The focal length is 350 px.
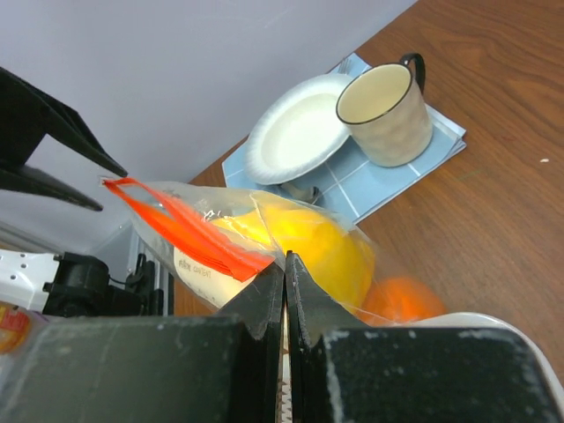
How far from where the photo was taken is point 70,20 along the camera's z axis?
1.700ft

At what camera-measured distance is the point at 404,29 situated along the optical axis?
21.89 inches

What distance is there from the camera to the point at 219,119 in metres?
0.68

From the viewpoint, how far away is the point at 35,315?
2.623 feet

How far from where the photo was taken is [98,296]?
1.570 ft

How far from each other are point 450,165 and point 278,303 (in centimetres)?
34.8

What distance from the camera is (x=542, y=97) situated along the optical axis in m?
0.35

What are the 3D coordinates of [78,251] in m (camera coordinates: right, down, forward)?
(-0.504, 0.083, 0.824)

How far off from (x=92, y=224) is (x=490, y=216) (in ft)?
2.57

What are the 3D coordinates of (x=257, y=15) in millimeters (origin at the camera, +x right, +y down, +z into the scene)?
(-52, -334, 570)

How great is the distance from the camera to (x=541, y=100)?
1.165ft

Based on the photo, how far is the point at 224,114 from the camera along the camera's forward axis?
2.208 ft

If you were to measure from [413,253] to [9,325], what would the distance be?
0.87 metres

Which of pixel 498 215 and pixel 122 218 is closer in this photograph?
pixel 498 215

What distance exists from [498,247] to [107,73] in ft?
2.05

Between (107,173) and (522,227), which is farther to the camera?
(107,173)
